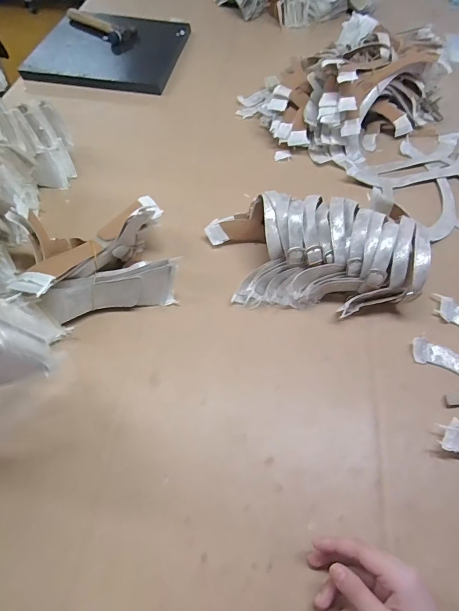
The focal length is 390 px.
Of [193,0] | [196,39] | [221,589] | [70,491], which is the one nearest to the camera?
[221,589]

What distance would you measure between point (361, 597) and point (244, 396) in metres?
0.214

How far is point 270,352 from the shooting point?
19.55 inches

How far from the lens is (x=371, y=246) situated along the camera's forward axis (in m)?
0.508

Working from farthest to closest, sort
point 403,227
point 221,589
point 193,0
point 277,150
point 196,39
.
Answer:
point 193,0, point 196,39, point 277,150, point 403,227, point 221,589

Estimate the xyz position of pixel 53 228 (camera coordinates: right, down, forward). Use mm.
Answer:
(-273, -118, 607)

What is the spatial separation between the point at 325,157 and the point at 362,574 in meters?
0.635

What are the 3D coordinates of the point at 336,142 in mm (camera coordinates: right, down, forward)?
(192, -294, 706)

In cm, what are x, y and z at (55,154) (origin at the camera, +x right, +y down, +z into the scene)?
(-28.9, -25.0, 64.9)

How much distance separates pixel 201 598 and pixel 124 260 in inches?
15.99

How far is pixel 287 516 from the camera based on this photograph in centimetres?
39.9

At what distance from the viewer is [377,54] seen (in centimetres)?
75.1

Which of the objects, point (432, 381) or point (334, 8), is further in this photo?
point (334, 8)

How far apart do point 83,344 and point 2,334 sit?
0.602ft

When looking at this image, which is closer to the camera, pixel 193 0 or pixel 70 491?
pixel 70 491

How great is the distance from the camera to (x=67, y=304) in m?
0.499

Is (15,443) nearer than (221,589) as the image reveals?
No

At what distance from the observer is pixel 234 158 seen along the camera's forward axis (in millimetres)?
712

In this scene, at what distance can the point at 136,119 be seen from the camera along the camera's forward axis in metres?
0.750

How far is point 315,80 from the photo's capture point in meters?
0.707

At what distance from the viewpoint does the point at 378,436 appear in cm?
44.3

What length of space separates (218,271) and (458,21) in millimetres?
1089

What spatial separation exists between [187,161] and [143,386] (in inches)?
16.77
